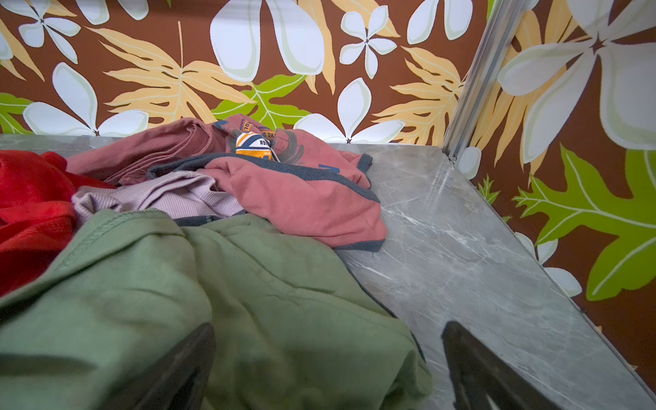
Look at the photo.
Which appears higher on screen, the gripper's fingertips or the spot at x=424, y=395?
the gripper's fingertips
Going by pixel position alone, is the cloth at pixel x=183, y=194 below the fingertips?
no
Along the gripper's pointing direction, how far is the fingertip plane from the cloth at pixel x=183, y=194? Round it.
around 0.14 meters
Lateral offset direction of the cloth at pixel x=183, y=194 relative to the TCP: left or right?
left
